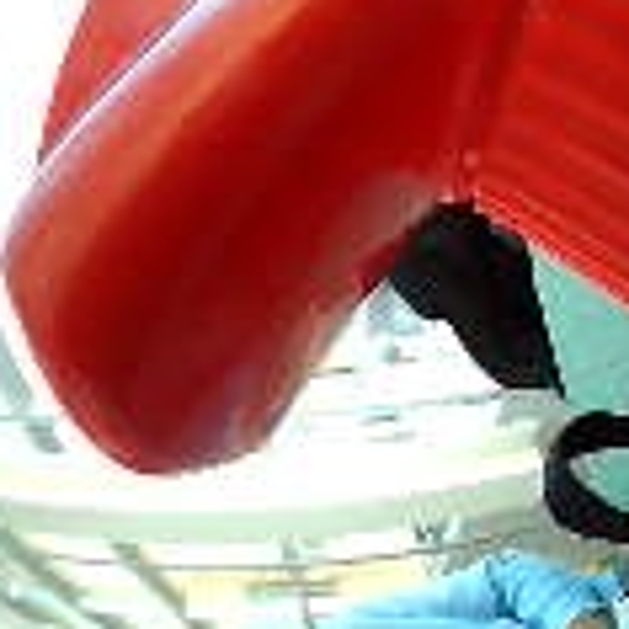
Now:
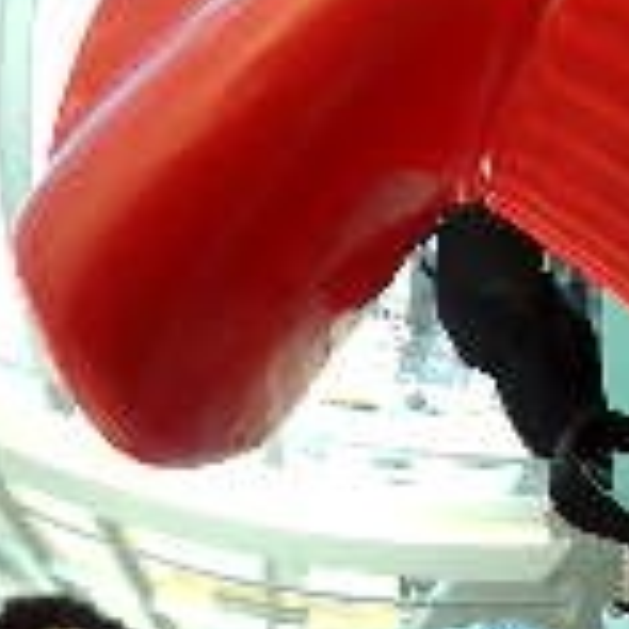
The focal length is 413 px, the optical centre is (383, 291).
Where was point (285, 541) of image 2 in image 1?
[295, 520]
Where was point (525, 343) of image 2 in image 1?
[473, 286]
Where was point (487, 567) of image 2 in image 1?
[489, 500]
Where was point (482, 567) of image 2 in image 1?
[484, 501]
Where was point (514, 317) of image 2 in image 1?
[458, 263]
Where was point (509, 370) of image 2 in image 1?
[464, 314]
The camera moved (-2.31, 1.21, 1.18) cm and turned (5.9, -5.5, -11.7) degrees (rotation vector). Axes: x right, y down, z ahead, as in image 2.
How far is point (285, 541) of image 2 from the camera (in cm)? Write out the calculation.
In image 1: (295, 520)
Lens distortion: too large to triangulate
Estimated depth ~ 124.5 cm
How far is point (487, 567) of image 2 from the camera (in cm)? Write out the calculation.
In image 1: (489, 500)
Lens distortion: too large to triangulate
Estimated depth ~ 128.2 cm
